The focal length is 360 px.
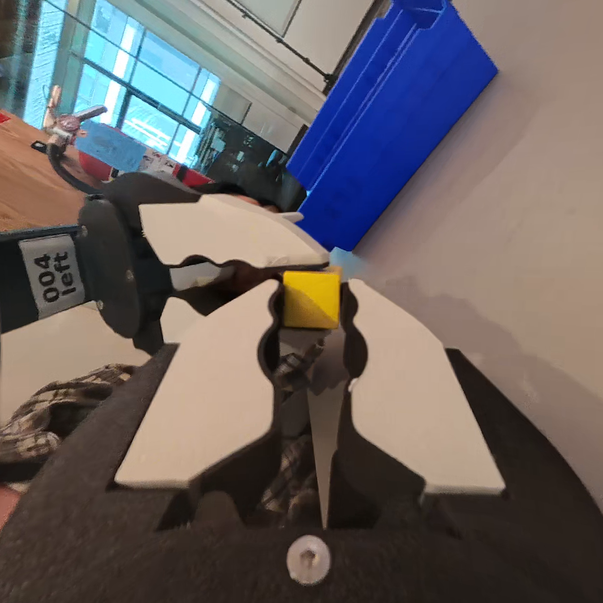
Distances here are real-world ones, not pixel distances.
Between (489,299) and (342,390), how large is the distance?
0.620 feet

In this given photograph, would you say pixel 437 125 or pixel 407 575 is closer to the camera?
pixel 407 575

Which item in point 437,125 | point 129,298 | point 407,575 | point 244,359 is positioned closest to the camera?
point 407,575

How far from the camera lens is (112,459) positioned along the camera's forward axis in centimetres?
6.6

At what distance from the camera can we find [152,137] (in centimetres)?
464.3

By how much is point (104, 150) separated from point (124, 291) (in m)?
0.641

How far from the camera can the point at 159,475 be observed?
2.47 inches

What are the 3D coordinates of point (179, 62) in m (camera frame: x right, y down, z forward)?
(-1.397, -2.735, 4.307)

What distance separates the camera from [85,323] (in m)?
2.240

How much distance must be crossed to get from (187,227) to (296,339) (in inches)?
2.57

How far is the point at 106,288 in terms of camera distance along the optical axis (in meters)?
0.200

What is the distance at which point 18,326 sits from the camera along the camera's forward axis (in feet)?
0.571

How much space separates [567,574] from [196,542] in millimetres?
53

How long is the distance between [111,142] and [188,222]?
68.4cm

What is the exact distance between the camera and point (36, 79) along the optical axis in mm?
3847

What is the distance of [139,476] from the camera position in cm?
6.3

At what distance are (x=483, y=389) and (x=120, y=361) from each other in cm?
239.1

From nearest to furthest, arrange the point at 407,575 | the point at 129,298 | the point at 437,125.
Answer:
the point at 407,575 < the point at 129,298 < the point at 437,125

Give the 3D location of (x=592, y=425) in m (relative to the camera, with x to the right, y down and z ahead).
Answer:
(0.156, 0.067, 0.186)

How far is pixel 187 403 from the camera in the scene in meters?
0.077

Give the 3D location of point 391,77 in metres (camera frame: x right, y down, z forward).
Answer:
(0.094, -0.228, 0.375)

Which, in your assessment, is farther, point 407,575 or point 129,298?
point 129,298
